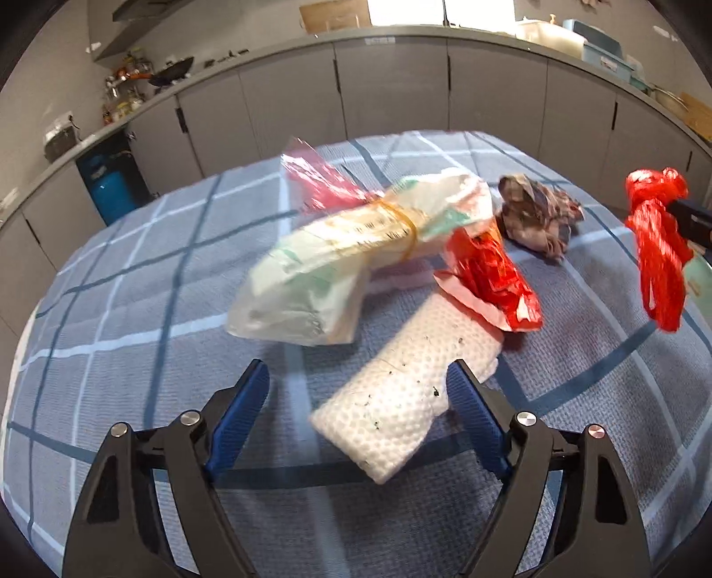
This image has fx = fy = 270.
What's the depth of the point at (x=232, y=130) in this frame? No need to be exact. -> 103 centimeters
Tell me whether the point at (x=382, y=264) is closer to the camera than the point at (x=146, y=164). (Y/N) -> Y
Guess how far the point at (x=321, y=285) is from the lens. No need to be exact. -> 11 centimeters
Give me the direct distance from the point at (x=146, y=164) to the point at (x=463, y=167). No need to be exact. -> 174 centimeters
